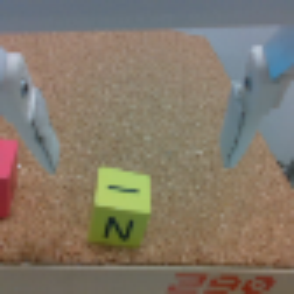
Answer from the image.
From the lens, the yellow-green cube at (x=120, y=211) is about 8.6 inches away.
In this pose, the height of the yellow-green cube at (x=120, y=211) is 1.4 inches.
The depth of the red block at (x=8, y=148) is 9.1 inches.
